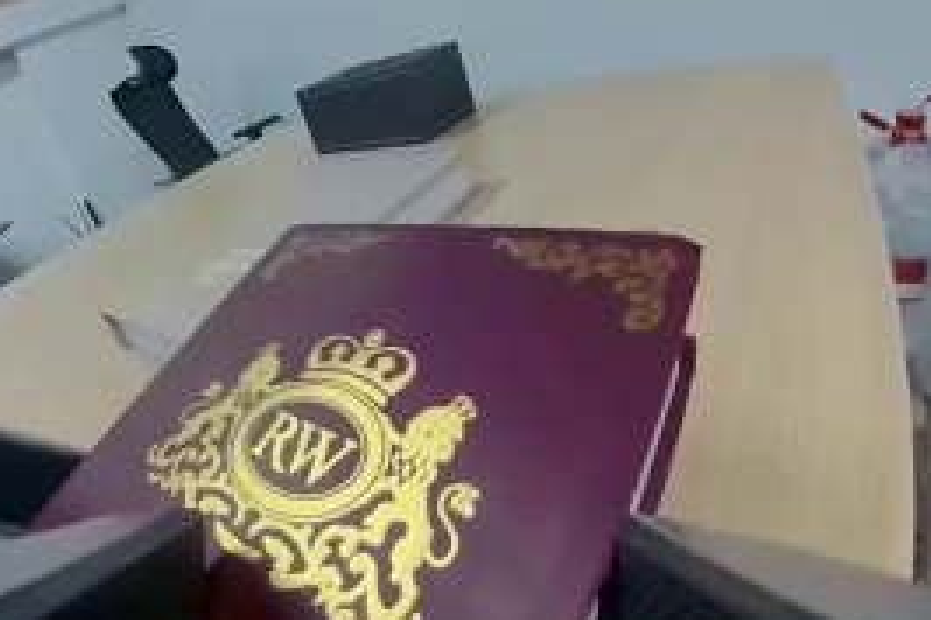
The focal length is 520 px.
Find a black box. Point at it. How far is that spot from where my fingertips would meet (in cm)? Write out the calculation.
Where the fingertips would meet: at (366, 513), depth: about 10.7 cm
Black box: at (404, 99), depth: about 60.5 cm
Ahead = object depth - fingertip depth = 60.5 - 10.7 = 49.8 cm
Right of the fingertips: about 1.3 cm
Down from the fingertips: about -24.9 cm
Total distance = sqrt(ahead^2 + right^2 + down^2) = sqrt(49.8^2 + 1.3^2 + (-24.9)^2) = 55.7 cm
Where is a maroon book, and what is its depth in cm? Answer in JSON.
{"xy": [414, 429], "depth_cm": 9.9}
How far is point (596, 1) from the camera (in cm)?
134.2
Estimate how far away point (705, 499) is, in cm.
14.5
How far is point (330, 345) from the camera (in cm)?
11.6
